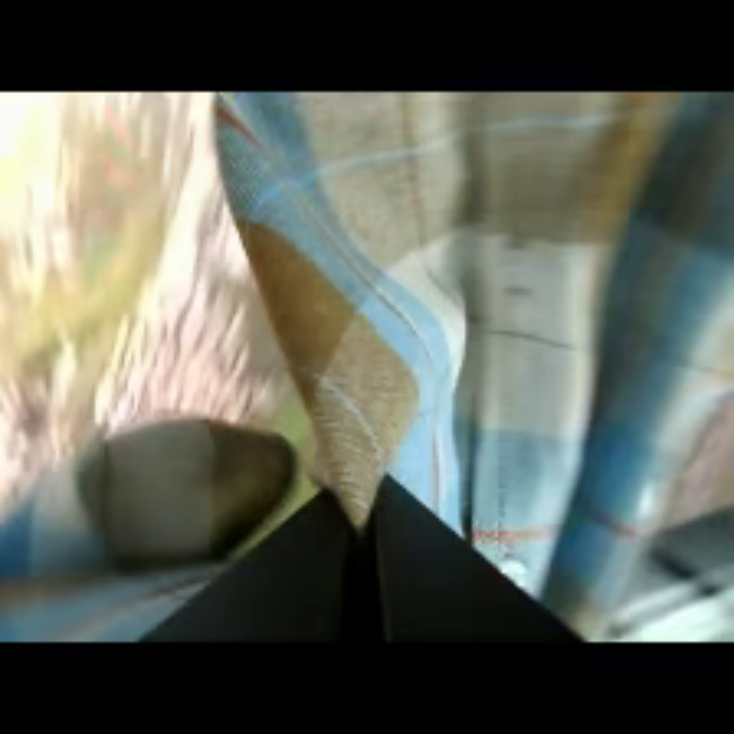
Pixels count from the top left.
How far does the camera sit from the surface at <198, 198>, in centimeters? Looks like 22.1 cm.
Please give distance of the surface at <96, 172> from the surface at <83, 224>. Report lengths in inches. It's about 0.6 in.
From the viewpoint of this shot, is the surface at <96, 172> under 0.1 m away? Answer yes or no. No
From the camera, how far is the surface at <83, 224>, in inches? 8.2 in from the camera.
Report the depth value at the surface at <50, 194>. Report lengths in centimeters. That's 20.2 cm.
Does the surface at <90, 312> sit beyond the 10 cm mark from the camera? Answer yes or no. Yes
